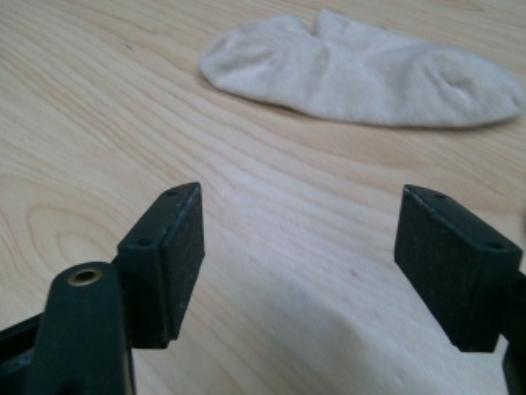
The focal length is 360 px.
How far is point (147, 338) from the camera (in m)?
0.072
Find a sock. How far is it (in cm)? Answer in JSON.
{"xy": [349, 71], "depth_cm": 20.9}
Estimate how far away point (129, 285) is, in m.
0.069
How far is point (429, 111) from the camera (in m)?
0.188
